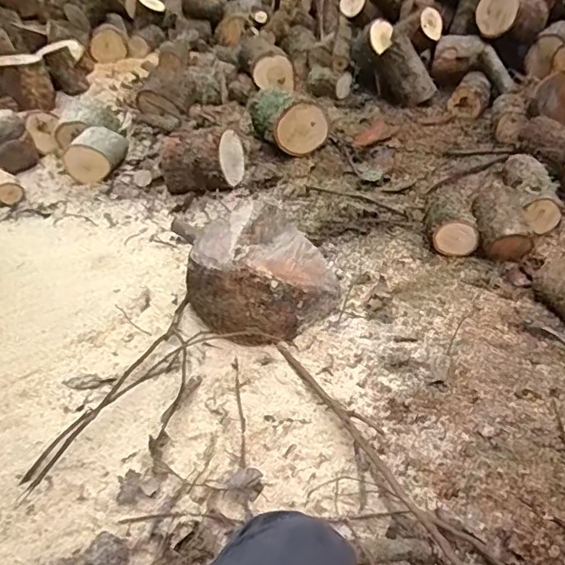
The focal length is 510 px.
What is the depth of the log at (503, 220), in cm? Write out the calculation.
Edges: (483, 186), (515, 262)
Actual span ≈ 22.6 cm
Span in the image = √((515 - 483)² + (262 - 186)²) = 82 px
Depth = focal length · actual span / span in the image = 510 · 22.6 / 82 = 140.6 cm
